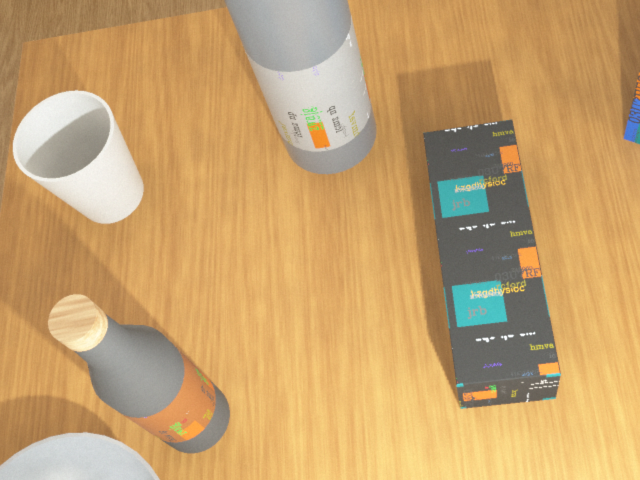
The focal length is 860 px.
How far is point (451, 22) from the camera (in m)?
0.838
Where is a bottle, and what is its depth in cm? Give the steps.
Location: (143, 376)
Edge pixels: (107, 403), (168, 340)
Apparent span = √((168 − 107)² + (403 − 340)²) = 88 px
Real span ≈ 5.8 cm
Depth = focal length × real span / apparent span = 860 × 5.8 / 88 = 56.7 cm
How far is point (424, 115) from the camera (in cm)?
79.6
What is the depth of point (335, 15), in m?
0.625
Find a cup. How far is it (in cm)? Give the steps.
Location: (71, 147)
Edge pixels: (29, 112), (142, 191)
Apparent span = √((142 − 29)² + (191 − 112)²) = 138 px
Real span ≈ 12.2 cm
Depth = focal length × real span / apparent span = 860 × 12.2 / 138 = 76.0 cm
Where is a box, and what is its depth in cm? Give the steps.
Location: (490, 267)
Edge pixels: (470, 126), (512, 403)
Apparent span = √((512 − 470)² + (403 − 126)²) = 280 px
Real span ≈ 22.4 cm
Depth = focal length × real span / apparent span = 860 × 22.4 / 280 = 68.8 cm
